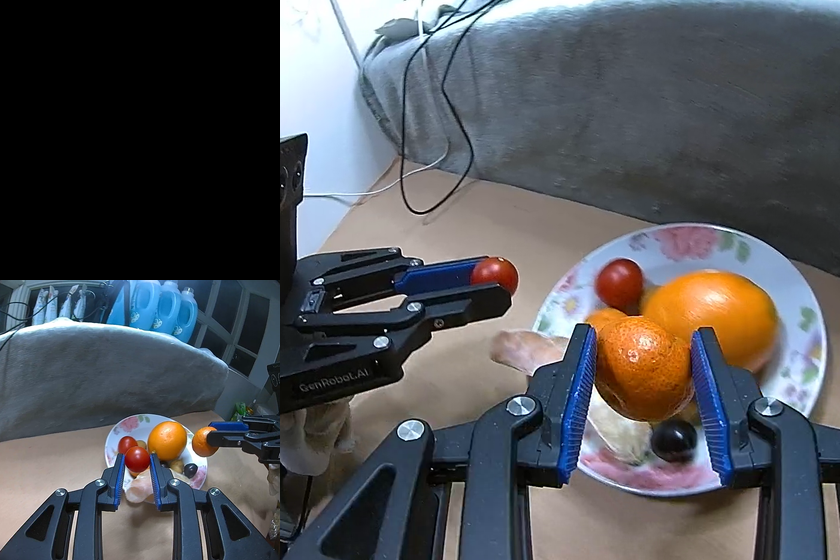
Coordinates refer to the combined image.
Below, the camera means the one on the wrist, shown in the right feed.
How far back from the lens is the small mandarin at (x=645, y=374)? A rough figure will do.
Maybe 11cm.
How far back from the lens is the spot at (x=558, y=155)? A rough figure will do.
Maybe 31cm.
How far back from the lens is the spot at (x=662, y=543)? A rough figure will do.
Maybe 16cm.
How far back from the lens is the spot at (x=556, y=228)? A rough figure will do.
Maybe 34cm.
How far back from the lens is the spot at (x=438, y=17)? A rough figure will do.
Maybe 34cm.
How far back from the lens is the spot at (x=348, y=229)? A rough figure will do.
Maybe 50cm.
